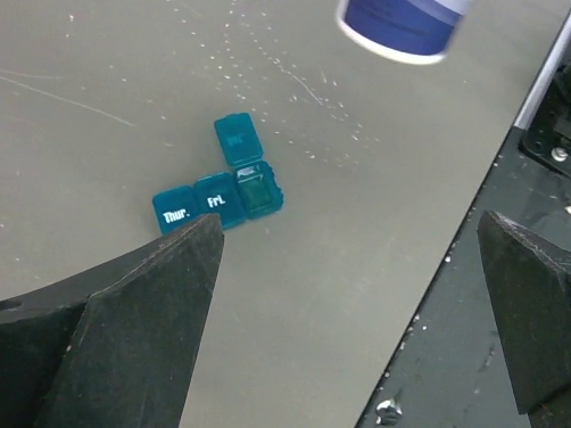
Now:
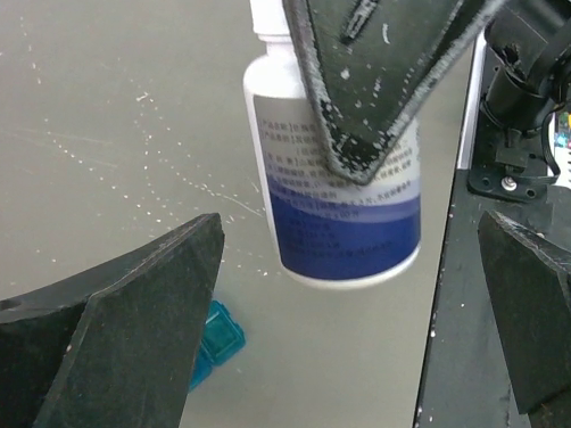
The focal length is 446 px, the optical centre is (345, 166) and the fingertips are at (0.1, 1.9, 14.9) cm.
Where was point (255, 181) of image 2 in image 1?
[325, 71]
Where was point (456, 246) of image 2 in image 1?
[492, 193]
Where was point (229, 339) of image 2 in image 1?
[265, 201]
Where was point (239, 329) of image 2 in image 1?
[279, 193]
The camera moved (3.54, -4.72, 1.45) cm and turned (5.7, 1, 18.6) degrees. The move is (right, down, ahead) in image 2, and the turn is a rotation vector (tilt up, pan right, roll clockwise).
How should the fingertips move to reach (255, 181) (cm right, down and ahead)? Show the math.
Same point in image 1: (325, 71)
Lens distortion: small
With the camera's turn undone = (325, 71) rotated by (-5.7, -1, -18.6) degrees = (296, 128)
Disparity in y = 128 − 181 = -53 px
Pixels from centre = 128 − 166 = -38 px
Depth = (focal length × move down − pixels from centre × move ahead) ÷ disparity = (446 × (-4.72) − (-38) × 1.45) ÷ (-53) = (-2105.12 − (-55.1)) ÷ (-53) = -2050.02 ÷ (-53) = 38.7 cm
Right of the camera = (x − centre x) × depth ÷ focal length = (255 − 345) × 38.7 ÷ 446 = -7.8 cm
Down from the camera = (y − centre y) × depth ÷ focal length = (181 − 166) × 38.7 ÷ 446 = 1.3 cm
From the fingertips = (right, down, depth) − fingertips = (-7.8, 1.3, 38.7) − (0.1, 1.9, 14.9) = (-7.9, -0.6, 23.8) cm
Would the fingertips close on that exact spot? no
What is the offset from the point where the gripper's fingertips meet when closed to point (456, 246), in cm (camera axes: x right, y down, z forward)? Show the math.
Same point in image 1: (492, 193)
Lens distortion: small
With the camera's turn undone = (492, 193) rotated by (-5.7, -1, -18.6) degrees = (492, 190)
Disparity in y = 190 − 246 = -56 px
Pixels from centre = 190 − 166 = 24 px
Depth = (focal length × move down − pixels from centre × move ahead) ÷ disparity = (446 × (-4.72) − 24 × 1.45) ÷ (-56) = (-2105.12 − 34.8) ÷ (-56) = -2139.92 ÷ (-56) = 38.2 cm
Right of the camera = (x − centre x) × depth ÷ focal length = (456 − 345) × 38.2 ÷ 446 = 9.5 cm
Down from the camera = (y − centre y) × depth ÷ focal length = (246 − 166) × 38.2 ÷ 446 = 6.9 cm
From the fingertips = (right, down, depth) − fingertips = (9.5, 6.9, 38.2) − (0.1, 1.9, 14.9) = (9.4, 5.0, 23.3) cm
Would the fingertips close on that exact spot? no
